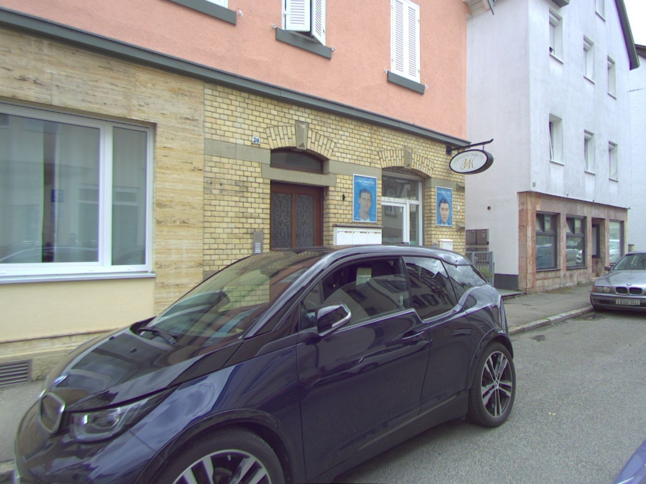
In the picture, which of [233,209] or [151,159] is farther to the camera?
[233,209]

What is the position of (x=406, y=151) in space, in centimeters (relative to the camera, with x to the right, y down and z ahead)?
(177, -185, 834)

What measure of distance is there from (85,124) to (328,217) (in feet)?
12.7

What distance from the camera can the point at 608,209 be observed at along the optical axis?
1492 centimetres

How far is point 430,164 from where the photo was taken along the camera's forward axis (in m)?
8.85

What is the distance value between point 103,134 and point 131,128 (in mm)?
395

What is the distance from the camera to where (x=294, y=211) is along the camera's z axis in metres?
7.02

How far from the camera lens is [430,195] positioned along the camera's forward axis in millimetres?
8936

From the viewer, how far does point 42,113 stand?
4.97 metres

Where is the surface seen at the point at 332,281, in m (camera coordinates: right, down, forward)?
(0.09, 0.38, 3.97)

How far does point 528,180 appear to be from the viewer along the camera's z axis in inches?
445

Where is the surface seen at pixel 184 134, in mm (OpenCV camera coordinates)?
(-1948, -1451, 5713)

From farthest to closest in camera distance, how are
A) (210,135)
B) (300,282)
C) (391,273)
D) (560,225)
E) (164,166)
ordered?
1. (560,225)
2. (210,135)
3. (164,166)
4. (300,282)
5. (391,273)

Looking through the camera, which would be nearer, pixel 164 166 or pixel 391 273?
pixel 391 273

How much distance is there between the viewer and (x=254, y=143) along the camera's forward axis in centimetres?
635

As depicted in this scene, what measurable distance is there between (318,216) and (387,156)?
1.95 meters

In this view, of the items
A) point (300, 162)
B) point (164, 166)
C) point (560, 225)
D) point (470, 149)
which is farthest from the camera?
point (560, 225)

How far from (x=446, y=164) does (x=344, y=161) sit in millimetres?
3026

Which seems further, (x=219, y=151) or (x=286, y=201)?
(x=286, y=201)

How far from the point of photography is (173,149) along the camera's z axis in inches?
222

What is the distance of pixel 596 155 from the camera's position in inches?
558

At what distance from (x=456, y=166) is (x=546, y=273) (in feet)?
17.6

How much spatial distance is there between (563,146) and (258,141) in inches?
426
